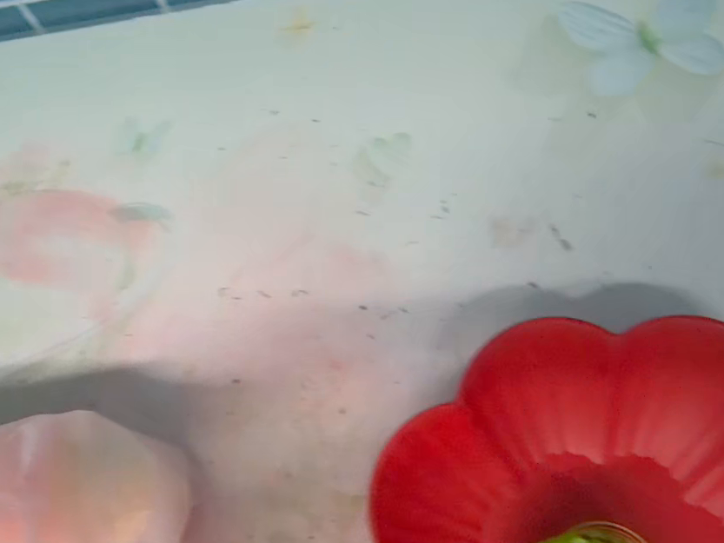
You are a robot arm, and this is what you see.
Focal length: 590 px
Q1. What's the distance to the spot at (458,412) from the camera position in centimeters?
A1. 30.6 cm

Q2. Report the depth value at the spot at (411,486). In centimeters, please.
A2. 30.0 cm

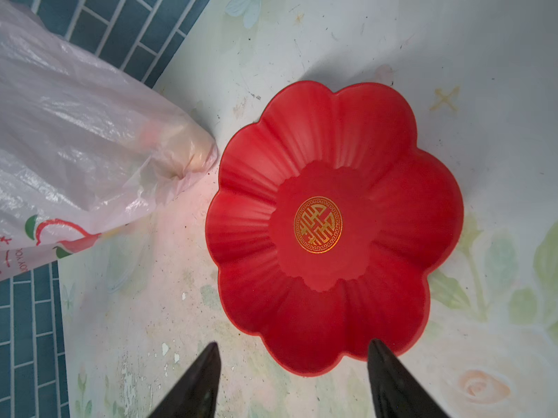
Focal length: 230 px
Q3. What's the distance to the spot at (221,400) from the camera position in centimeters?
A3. 32.6 cm

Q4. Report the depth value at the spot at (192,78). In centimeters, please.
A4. 43.9 cm

